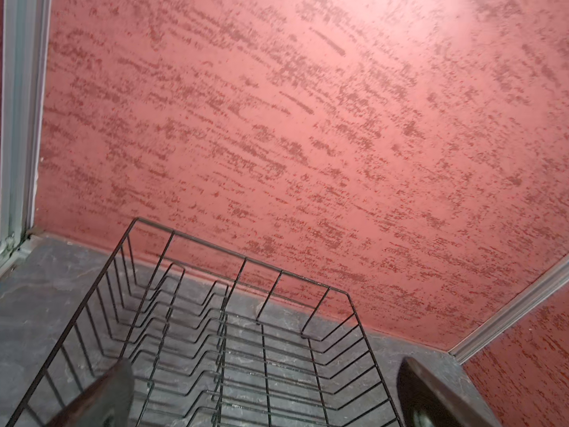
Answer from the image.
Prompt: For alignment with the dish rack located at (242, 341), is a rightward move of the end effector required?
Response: no

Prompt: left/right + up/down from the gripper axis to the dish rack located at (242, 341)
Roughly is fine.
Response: left 4 cm and down 33 cm

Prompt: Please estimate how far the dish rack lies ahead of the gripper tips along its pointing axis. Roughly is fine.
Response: roughly 29 cm

